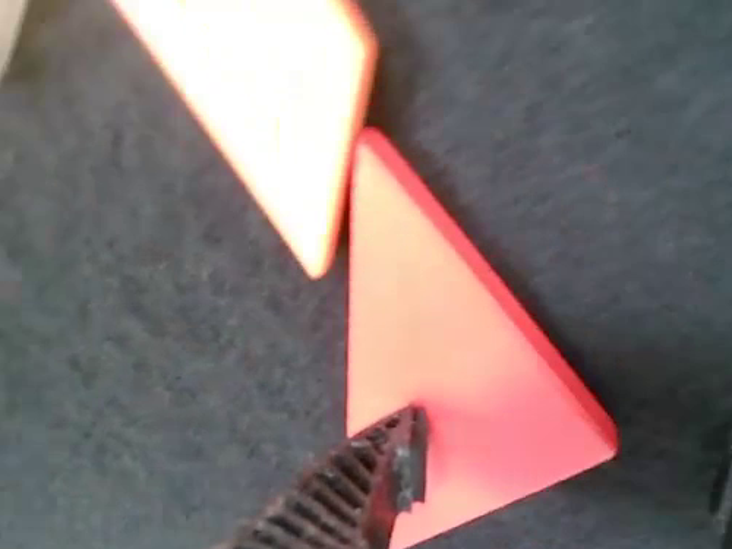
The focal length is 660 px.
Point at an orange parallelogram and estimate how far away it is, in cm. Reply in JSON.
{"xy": [273, 73], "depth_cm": 8.9}
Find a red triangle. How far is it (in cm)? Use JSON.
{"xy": [442, 337], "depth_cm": 11.0}
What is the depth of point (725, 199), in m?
0.093
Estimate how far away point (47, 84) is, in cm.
9.7
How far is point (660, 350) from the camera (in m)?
0.107
